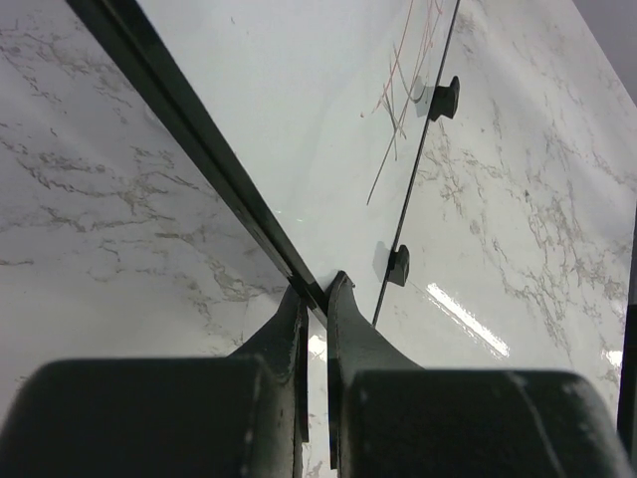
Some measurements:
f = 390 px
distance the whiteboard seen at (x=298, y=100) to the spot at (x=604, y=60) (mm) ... 658
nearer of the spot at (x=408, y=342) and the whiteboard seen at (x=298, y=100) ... whiteboard seen at (x=298, y=100)
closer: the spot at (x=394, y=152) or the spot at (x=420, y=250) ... spot at (x=394, y=152)
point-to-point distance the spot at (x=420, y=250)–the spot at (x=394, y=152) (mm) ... 90
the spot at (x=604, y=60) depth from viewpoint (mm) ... 563
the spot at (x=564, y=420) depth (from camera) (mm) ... 33
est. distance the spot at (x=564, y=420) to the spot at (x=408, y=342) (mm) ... 241
